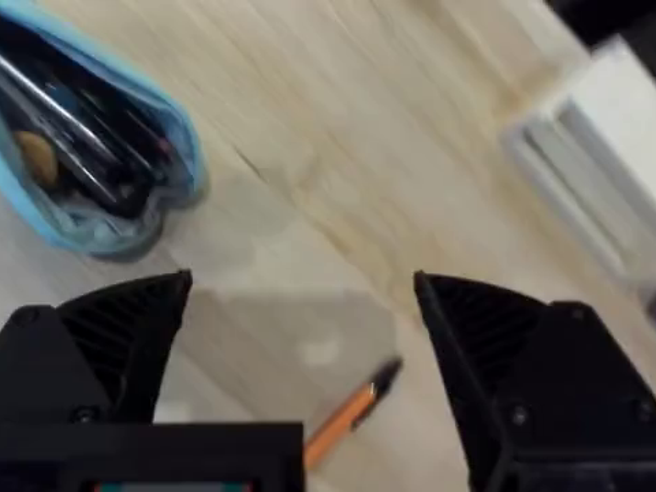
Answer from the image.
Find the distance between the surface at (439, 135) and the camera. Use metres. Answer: 0.426 m
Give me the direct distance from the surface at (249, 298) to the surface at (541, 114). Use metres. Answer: 0.266 m
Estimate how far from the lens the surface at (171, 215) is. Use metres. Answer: 0.356 m
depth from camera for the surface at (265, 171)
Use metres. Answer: 0.379 m
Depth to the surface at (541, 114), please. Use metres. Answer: 0.397 m
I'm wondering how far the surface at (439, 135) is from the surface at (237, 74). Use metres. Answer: 0.174 m
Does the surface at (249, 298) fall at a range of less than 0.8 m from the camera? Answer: yes
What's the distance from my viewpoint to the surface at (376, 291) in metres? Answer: 0.396 m
